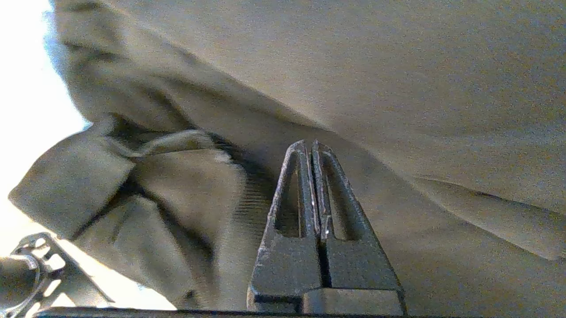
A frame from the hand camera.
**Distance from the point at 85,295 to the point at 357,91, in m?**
Roughly 0.599 metres in a straight line.

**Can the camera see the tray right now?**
no

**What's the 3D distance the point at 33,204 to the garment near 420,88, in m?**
approx 0.301 metres

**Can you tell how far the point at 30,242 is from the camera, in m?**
Roughly 0.519 metres.

